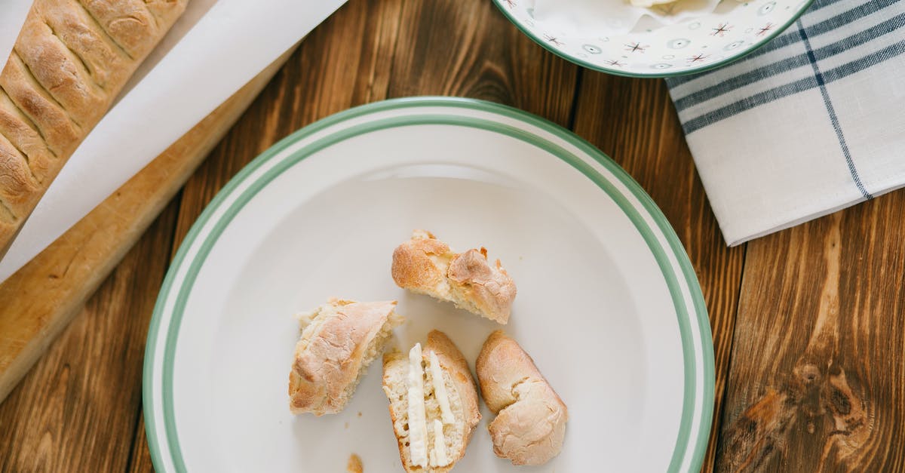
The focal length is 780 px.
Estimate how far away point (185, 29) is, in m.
0.40
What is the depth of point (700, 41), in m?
0.36
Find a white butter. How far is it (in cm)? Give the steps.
Position in the image: (416, 409)
Edges: (415, 345), (419, 465)
Size in pixels = √((419 - 415)² + (465 - 345)²) = 120 px
Actual size ≈ 5.6 cm
Depth = focal length · actual size / size in pixels = 780 · 5.6 / 120 = 36.4 cm
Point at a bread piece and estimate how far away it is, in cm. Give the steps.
Position in the image: (431, 402)
Edges: (427, 336), (436, 471)
Size in pixels = √((436 - 427)² + (471 - 336)²) = 135 px
Actual size ≈ 6.4 cm
Depth = focal length · actual size / size in pixels = 780 · 6.4 / 135 = 37.0 cm
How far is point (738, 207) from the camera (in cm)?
38.1
